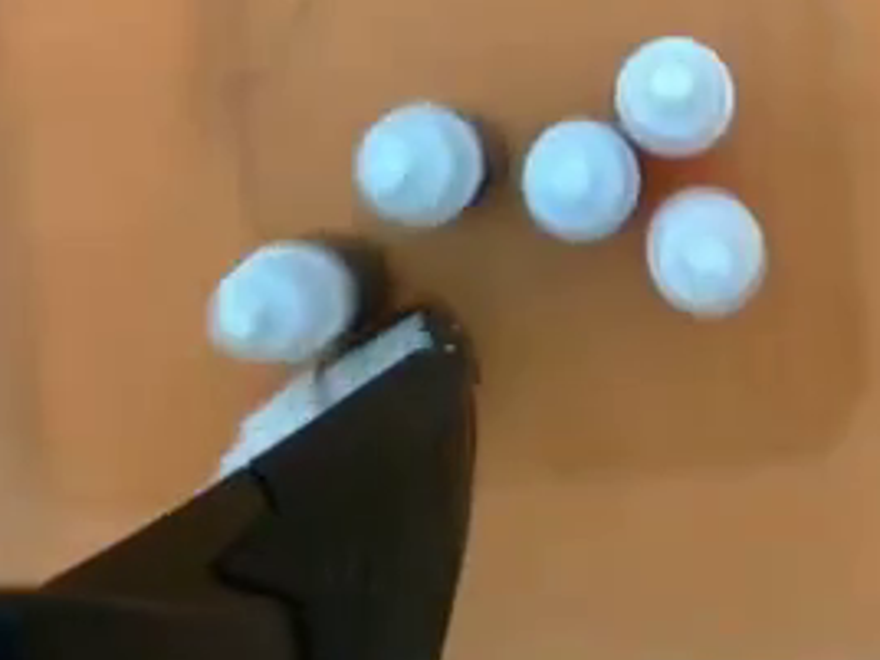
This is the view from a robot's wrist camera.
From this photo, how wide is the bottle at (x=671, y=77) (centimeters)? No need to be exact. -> 2 cm
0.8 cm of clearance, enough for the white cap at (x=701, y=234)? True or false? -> False
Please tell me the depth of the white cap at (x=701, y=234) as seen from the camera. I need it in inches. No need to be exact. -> 7 in
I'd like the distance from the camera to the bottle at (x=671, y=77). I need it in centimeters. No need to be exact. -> 17 cm
